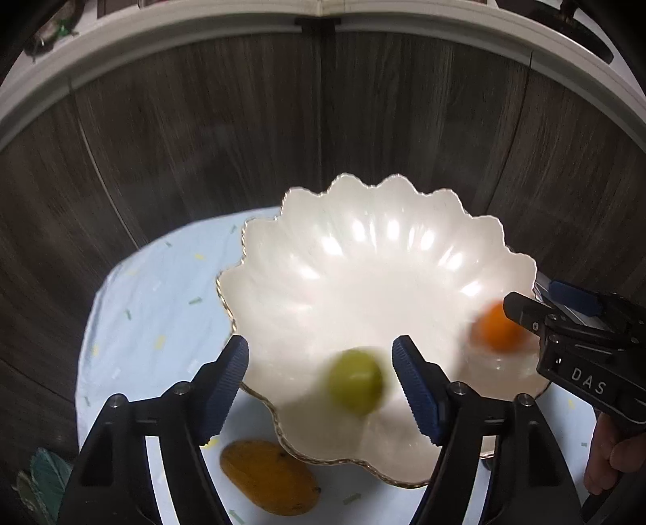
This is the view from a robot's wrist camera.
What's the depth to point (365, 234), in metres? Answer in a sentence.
From where the picture was taken, point (365, 234) is about 0.267 m away.

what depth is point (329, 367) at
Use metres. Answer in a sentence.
The estimated depth of point (329, 367) from the camera is 0.187 m.

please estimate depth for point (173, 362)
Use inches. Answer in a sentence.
Point (173, 362) has a depth from the camera of 7.5 in.

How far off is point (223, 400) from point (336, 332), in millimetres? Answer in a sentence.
The distance of point (336, 332) from point (223, 400) is about 139 mm.

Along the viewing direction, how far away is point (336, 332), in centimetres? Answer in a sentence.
The depth of point (336, 332) is 21.0 cm.

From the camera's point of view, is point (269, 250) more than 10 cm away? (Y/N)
Y

